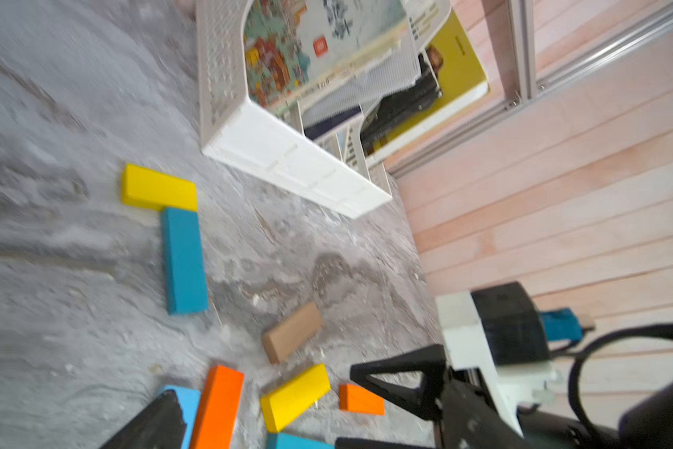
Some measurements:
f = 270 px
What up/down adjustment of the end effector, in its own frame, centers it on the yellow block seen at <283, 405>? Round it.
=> down 16 centimeters
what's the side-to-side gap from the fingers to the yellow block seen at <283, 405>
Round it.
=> left 3 centimeters
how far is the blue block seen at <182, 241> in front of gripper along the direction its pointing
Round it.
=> 15 centimeters
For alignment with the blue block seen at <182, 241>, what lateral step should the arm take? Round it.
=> left 12 centimeters
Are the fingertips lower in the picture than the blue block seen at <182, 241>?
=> yes
